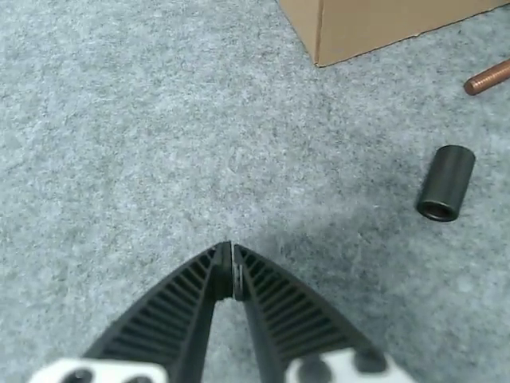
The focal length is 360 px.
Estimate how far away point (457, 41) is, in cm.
19.4
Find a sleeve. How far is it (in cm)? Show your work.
Location: (446, 182)
Endpoints: (433, 219), (458, 145)
Apparent span = sqrt((458 - 433)^2 + (219 - 145)^2) = 78 px
True span ≈ 3.5 cm
Distance = focal length * true span / apparent span = 360 * 3.5 / 78 = 16.2 cm
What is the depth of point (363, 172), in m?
0.17
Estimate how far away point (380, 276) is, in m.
0.15
